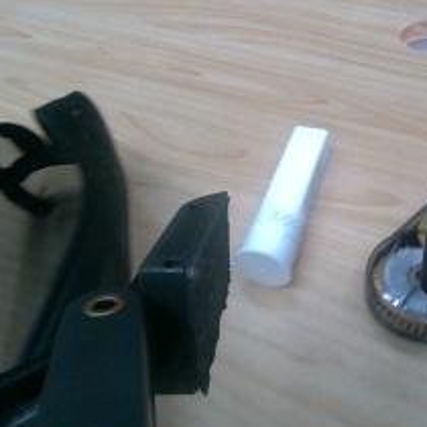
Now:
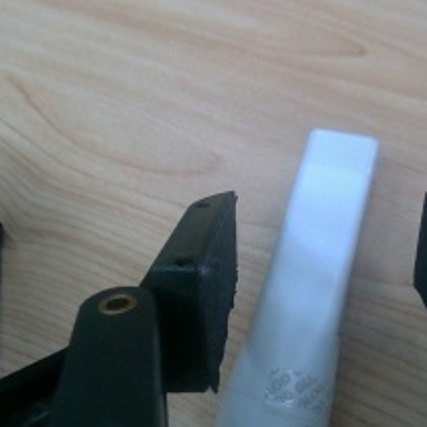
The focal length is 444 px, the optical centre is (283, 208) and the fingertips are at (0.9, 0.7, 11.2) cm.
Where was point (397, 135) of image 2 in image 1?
[342, 138]
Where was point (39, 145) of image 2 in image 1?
[142, 145]
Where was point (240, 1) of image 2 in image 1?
[258, 78]
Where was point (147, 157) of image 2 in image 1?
[204, 149]
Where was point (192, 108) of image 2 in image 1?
[230, 128]
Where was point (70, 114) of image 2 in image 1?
[160, 131]
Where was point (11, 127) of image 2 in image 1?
[125, 137]
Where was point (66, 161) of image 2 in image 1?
[158, 152]
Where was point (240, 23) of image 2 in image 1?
[258, 88]
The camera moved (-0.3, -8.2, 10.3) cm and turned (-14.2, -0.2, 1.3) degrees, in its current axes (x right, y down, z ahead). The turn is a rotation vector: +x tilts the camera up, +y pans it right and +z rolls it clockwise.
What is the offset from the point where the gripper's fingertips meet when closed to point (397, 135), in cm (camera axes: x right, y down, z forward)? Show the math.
Match in image 1: (342, 138)
Lens distortion: small
With the camera's turn undone = (342, 138) rotated by (14.2, 0.2, -1.3) degrees = (345, 17)
Parallax in y = 17 - 135 = -118 px
Pixels from centre = 17 - 208 = -191 px
Depth = (focal length * move down - pixels from centre * move ahead) / parallax = (444 * (-8.2) - (-191) * 10.3) / (-118) = (-3640.8 - (-1967.3)) / (-118) = -1673.5 / (-118) = 14.2 cm
Right of the camera = (x - centre x) * depth / focal length = (397 - 283) * 14.2 / 444 = 3.6 cm
Down from the camera = (y - centre y) * depth / focal length = (135 - 208) * 14.2 / 444 = -2.3 cm
Offset = (right, down, depth) - fingertips = (3.6, -2.3, 14.2) - (0.9, 0.7, 11.2) = (2.7, -3.0, 3.0) cm
Would closing now pinch that exact spot? no
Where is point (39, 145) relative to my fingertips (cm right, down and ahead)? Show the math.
Match in image 1: (142, 145)
Lens distortion: small
With the camera's turn undone = (142, 145) rotated by (14.2, 0.2, -1.3) degrees = (131, 30)
Parallax in y = 30 - 145 = -115 px
Pixels from centre = 30 - 208 = -178 px
Depth = (focal length * move down - pixels from centre * move ahead) / parallax = (444 * (-8.2) - (-178) * 10.3) / (-115) = (-3640.8 - (-1833.4)) / (-115) = -1807.4 / (-115) = 15.7 cm
Right of the camera = (x - centre x) * depth / focal length = (39 - 283) * 15.7 / 444 = -8.6 cm
Down from the camera = (y - centre y) * depth / focal length = (145 - 208) * 15.7 / 444 = -2.2 cm
Offset = (right, down, depth) - fingertips = (-8.6, -2.2, 15.7) - (0.9, 0.7, 11.2) = (-9.5, -2.9, 4.5) cm
Would closing now pinch that exact spot? no
